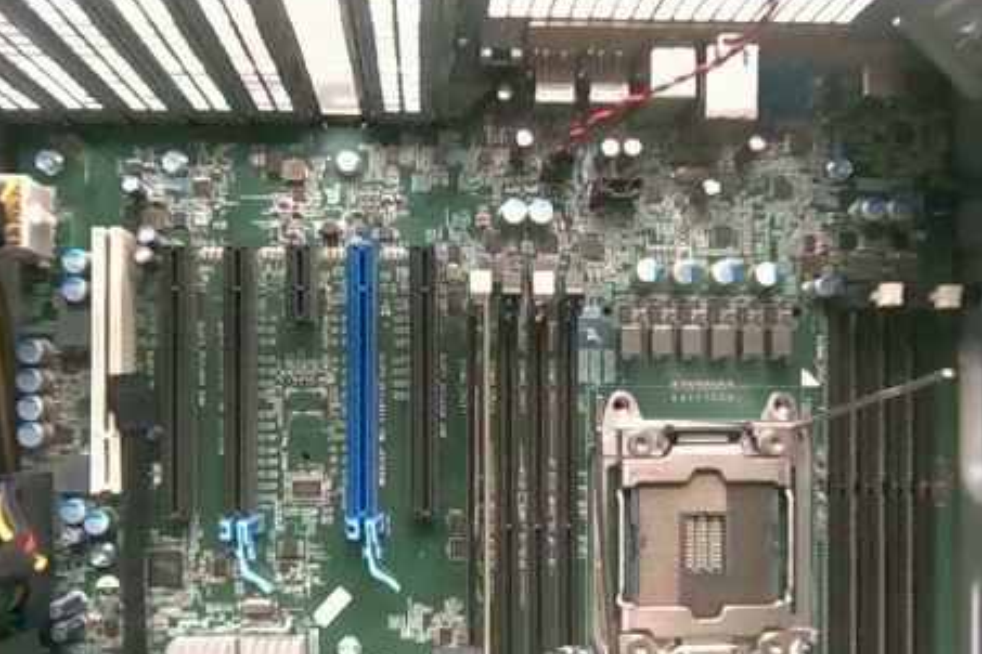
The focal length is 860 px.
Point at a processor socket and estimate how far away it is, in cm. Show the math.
Location: (699, 503)
Opposite edges: (593, 542), (812, 540)
Apparent size = √((812 − 593)² + (542 − 540)²) = 219 px
Actual size ≈ 7.8 cm
Depth = focal length × actual size / apparent size = 860 × 7.8 / 219 = 30.6 cm
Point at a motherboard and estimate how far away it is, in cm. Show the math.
Location: (497, 380)
Opposite edges: (58, 538), (953, 466)
Apparent size = √((953 − 58)² + (538 − 466)²) = 898 px
Actual size ≈ 30.5 cm
Depth = focal length × actual size / apparent size = 860 × 30.5 / 898 = 29.2 cm
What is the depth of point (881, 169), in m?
0.299
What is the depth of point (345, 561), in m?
0.289
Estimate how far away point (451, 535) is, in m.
0.291
